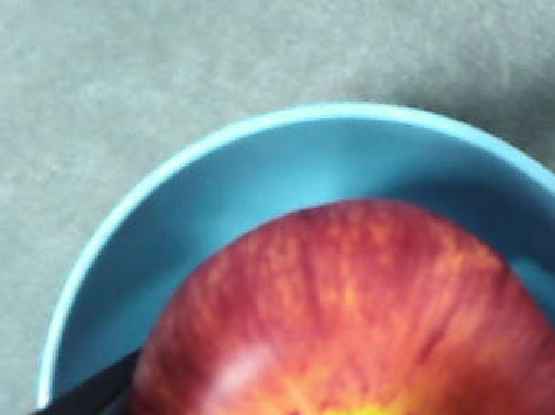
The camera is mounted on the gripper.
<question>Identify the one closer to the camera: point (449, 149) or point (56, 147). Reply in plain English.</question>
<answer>Between point (56, 147) and point (449, 149), the nearer to the camera turns out to be point (449, 149).</answer>
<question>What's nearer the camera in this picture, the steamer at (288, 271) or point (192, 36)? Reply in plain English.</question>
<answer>The camera can't see the steamer from here.</answer>
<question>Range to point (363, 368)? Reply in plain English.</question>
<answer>The distance between the lens and point (363, 368) is 8.3 cm.</answer>
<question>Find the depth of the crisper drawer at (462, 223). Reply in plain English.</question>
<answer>There isn't a crisper drawer in this view.</answer>
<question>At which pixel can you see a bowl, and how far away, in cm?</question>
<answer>(316, 160), 15.0 cm</answer>
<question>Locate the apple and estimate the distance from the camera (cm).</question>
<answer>(358, 362), 8.3 cm</answer>
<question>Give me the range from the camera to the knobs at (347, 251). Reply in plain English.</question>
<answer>I don't see any knobs in this image.</answer>
